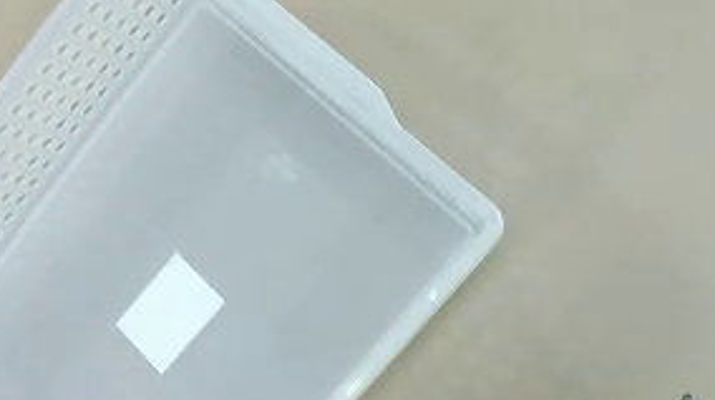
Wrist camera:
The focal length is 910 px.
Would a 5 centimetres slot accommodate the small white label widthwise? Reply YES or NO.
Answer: YES.
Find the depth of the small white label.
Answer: 44 centimetres.
